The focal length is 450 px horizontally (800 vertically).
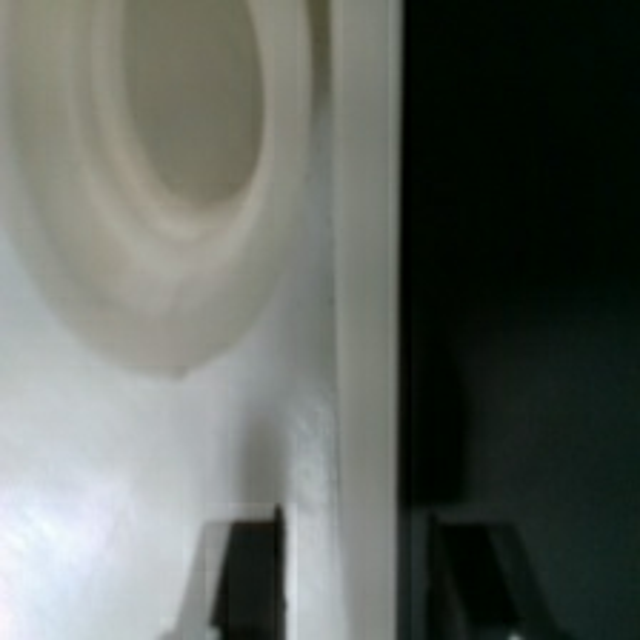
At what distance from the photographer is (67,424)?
0.086 m

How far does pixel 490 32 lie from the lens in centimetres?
7.4

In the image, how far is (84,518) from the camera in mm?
91

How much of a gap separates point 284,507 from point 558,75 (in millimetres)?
67

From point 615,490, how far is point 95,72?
0.354 feet

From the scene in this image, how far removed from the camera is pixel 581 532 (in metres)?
0.095

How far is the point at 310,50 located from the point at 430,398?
0.043 metres

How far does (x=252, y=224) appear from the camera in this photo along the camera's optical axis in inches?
3.10

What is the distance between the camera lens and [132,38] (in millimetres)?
73

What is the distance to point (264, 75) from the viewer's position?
74 mm

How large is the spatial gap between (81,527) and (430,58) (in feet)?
0.274

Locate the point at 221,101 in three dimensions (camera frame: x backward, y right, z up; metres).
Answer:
(-0.076, -0.017, 0.020)

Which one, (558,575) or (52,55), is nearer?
(52,55)

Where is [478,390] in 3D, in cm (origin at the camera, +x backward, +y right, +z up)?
(-8.8, 3.0, -0.8)

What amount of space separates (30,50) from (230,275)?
1.45 inches

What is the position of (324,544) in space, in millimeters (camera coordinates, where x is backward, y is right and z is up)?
(-93, 0, -27)

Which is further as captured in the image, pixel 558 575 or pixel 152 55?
pixel 558 575

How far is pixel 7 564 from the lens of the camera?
9.3cm

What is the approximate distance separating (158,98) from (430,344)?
0.054 metres

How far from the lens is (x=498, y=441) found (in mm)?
90
